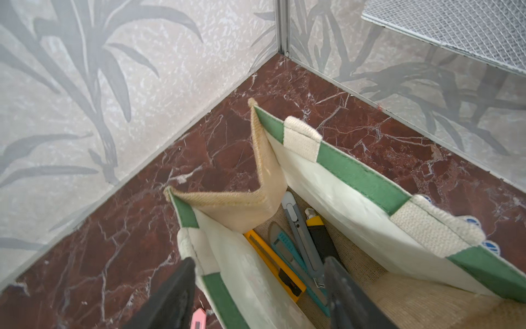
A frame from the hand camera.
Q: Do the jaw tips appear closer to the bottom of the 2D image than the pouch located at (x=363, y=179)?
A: Yes.
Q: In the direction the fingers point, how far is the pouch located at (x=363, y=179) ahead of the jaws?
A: 70 millimetres or so.
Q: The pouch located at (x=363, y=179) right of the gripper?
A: yes
